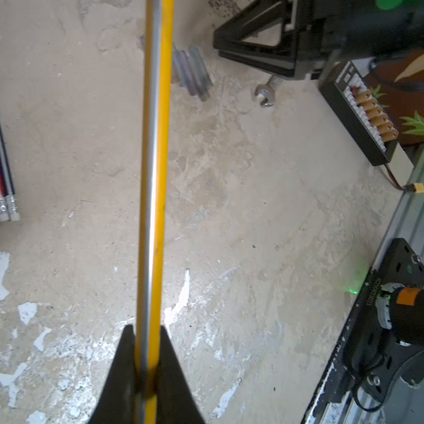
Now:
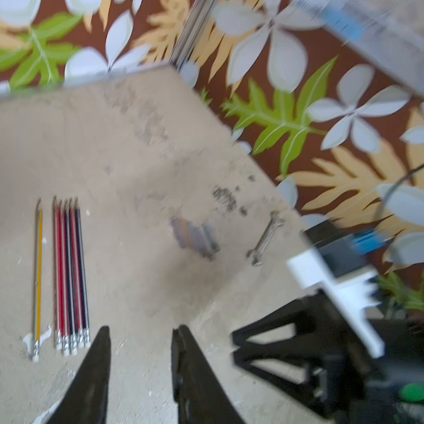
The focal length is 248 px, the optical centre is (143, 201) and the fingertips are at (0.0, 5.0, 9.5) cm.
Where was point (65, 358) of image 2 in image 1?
out of view
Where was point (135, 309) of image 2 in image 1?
[88, 168]
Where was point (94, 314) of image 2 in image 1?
[23, 177]
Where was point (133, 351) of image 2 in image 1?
[88, 222]
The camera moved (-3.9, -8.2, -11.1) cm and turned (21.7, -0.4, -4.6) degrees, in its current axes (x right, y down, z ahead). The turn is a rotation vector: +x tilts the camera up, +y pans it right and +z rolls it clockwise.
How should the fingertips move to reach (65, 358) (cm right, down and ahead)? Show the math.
Same point in image 1: out of view, so can't triangulate
Depth ≈ 28.0 cm
Right of the camera ≈ -8.8 cm
Down from the camera ≈ 16.6 cm
From the fingertips = (right, down, depth) - fingertips = (-8.8, 16.6, 28.0) - (0.0, 5.0, 9.5) = (-8.8, 11.6, 18.5) cm
If I closed now, would that point be between the fingertips? no
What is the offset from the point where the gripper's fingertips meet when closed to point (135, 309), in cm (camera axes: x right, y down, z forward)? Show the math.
Same point in image 1: (88, 168)
Lens distortion: small, but non-square pixels can throw off triangulation
Depth ≈ 33.2 cm
Right of the camera ≈ -1.1 cm
Down from the camera ≈ 13.6 cm
From the fingertips = (right, down, depth) - fingertips = (-1.1, 13.6, 33.2) - (0.0, 5.0, 9.5) = (-1.1, 8.6, 23.7) cm
If I closed now, would that point be between the fingertips? no
